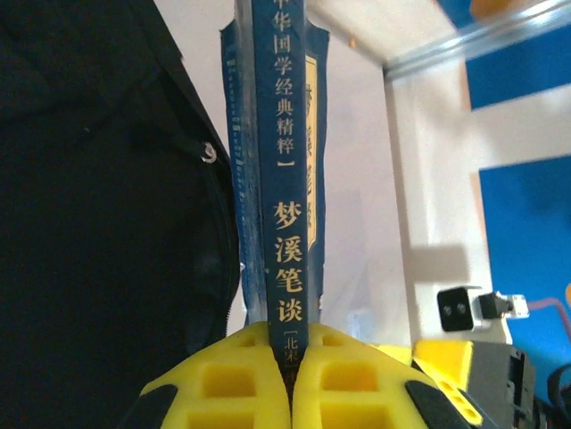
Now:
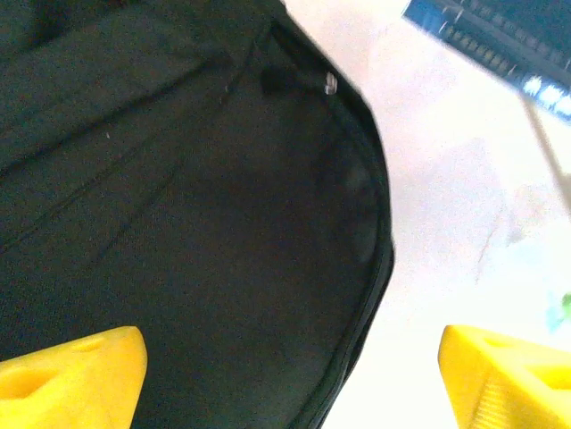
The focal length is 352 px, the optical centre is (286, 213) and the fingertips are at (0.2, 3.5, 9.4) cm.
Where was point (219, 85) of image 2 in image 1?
[76, 126]
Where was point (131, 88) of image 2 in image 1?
out of view
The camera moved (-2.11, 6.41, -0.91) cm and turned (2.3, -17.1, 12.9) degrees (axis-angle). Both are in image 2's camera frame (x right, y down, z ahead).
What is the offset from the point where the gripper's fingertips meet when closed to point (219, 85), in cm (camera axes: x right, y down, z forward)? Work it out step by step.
Same point in image 1: (76, 126)
Lens distortion: small
Corrected for the turn = (76, 126) rotated by (-2.3, 17.1, -12.9) degrees = (190, 182)
Disparity in y = 182 − 85 = 97 px
Pixels from centre = 182 − 213 = -31 px
Depth = (focal length × move down − pixels from centre × move ahead) / disparity = (352 × 6.41 − (-31) × (-0.91)) / 97 = (2256.32 − 28.21) / 97 = 2228.11 / 97 = 23.0 cm
Right of the camera = (x − centre x) × depth / focal length = (219 − 286) × 23.0 / 352 = -4.4 cm
Down from the camera = (y − centre y) × depth / focal length = (85 − 213) × 23.0 / 352 = -8.4 cm
Offset = (right, down, depth) − fingertips = (-4.4, -8.4, 23.0) − (0.2, 3.5, 9.4) = (-4.6, -11.9, 13.6) cm
Between the fingers? no
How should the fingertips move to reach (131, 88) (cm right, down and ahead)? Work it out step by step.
Same point in image 1: out of view, so can't triangulate
Depth by eye ≈ 18.3 cm
Right of the camera = (x − centre x) × depth / focal length = (131 − 286) × 18.3 / 352 = -8.1 cm
Down from the camera = (y − centre y) × depth / focal length = (88 − 213) × 18.3 / 352 = -6.5 cm
Offset = (right, down, depth) − fingertips = (-8.1, -6.5, 18.3) − (0.2, 3.5, 9.4) = (-8.3, -10.0, 8.9) cm
Between the fingers? no
